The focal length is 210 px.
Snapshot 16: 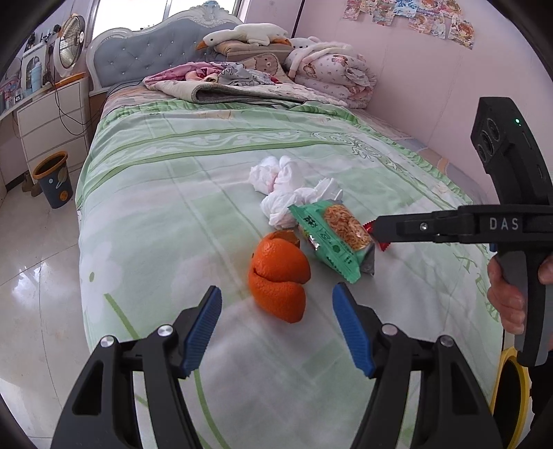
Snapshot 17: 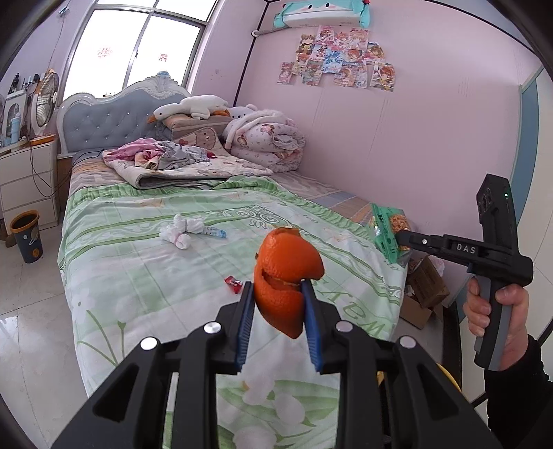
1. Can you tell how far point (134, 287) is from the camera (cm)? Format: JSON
{"result_cm": 30.0}
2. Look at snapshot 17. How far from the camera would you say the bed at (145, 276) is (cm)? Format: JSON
{"result_cm": 33.6}
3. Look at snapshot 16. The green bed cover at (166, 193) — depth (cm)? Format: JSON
{"result_cm": 20.5}
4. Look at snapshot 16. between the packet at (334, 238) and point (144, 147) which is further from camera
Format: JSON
{"result": "point (144, 147)"}
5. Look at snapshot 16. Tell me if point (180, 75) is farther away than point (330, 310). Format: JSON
{"result": true}
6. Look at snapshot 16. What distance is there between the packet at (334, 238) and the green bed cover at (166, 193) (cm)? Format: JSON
{"result_cm": 17.7}
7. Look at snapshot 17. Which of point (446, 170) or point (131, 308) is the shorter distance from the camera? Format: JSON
{"result": "point (131, 308)"}
